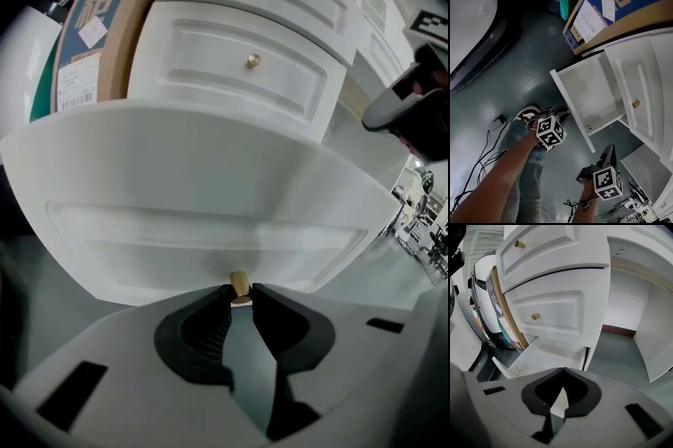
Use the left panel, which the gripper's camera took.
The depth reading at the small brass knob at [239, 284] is ten centimetres.
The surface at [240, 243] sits ten centimetres from the camera.
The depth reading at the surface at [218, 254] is ten centimetres.
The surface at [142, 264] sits ten centimetres from the camera.
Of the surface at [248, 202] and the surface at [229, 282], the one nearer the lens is the surface at [248, 202].
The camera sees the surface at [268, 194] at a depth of seven centimetres.
